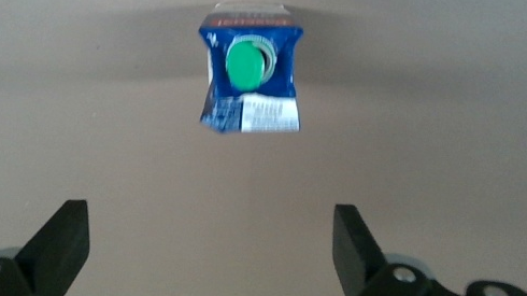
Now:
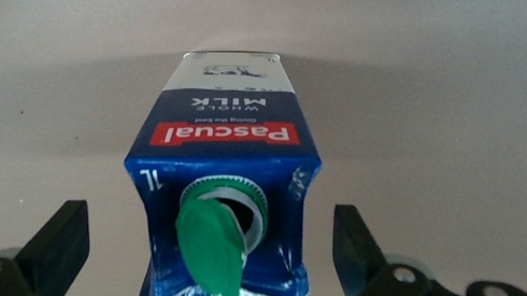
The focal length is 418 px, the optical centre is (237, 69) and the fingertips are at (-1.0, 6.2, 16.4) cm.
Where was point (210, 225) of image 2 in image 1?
[245, 51]
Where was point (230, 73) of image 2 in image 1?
[251, 8]
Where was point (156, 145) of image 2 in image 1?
[214, 26]
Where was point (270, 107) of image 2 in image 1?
[276, 16]
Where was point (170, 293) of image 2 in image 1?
[222, 97]
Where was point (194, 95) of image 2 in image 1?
[230, 13]
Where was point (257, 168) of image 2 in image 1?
[270, 34]
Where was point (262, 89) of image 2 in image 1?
[271, 12]
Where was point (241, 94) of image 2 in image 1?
[259, 12]
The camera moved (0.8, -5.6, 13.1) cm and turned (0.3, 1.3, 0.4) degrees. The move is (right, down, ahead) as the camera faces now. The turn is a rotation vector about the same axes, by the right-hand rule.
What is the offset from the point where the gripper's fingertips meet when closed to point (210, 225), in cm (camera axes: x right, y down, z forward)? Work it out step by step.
Match in image 1: (245, 51)
Lens distortion: small
Without the rotation = (245, 51) rotated by (-0.3, -1.3, -0.4) degrees = (235, 53)
Shift in y = 53 - 225 = -172 px
Pixels from centre = 53 - 69 = -16 px
Depth = (focal length * move down - pixels from centre * move ahead) / shift = (418 * (-5.6) - (-16) * 13.1) / (-172) = (-2340.8 - (-209.6)) / (-172) = -2131.2 / (-172) = 12.4 cm
Right of the camera = (x - centre x) * depth / focal length = (210 - 237) * 12.4 / 418 = -0.8 cm
Down from the camera = (y - centre y) * depth / focal length = (225 - 69) * 12.4 / 418 = 4.6 cm
From the fingertips = (right, down, depth) - fingertips = (-0.8, 4.6, 12.4) - (-1.0, 6.2, 16.4) = (0.2, -1.6, -4.0) cm
Would the fingertips close on that exact spot? no
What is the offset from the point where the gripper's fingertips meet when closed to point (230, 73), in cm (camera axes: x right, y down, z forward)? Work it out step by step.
Match in image 1: (251, 8)
Lens distortion: small
Without the rotation = (251, 8) rotated by (-0.3, -1.3, -0.4) degrees = (241, 10)
Shift in y = 10 - 73 = -63 px
Pixels from centre = 10 - 69 = -59 px
Depth = (focal length * move down - pixels from centre * move ahead) / shift = (418 * (-5.6) - (-59) * 13.1) / (-63) = (-2340.8 - (-772.9)) / (-63) = -1567.9 / (-63) = 24.9 cm
Right of the camera = (x - centre x) * depth / focal length = (230 - 237) * 24.9 / 418 = -0.4 cm
Down from the camera = (y - centre y) * depth / focal length = (73 - 69) * 24.9 / 418 = 0.2 cm
From the fingertips = (right, down, depth) - fingertips = (-0.4, 0.2, 24.9) - (-1.0, 6.2, 16.4) = (0.6, -6.0, 8.5) cm
Would the fingertips close on that exact spot? no
